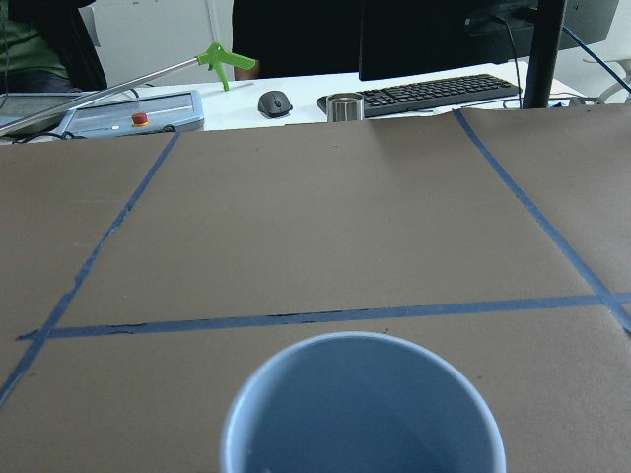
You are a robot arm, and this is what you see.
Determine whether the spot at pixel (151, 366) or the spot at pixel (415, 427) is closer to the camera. the spot at pixel (415, 427)
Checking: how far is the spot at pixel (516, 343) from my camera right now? around 291 mm
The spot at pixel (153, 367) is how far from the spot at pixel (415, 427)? around 191 mm
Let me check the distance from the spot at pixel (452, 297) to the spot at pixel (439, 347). around 52 mm
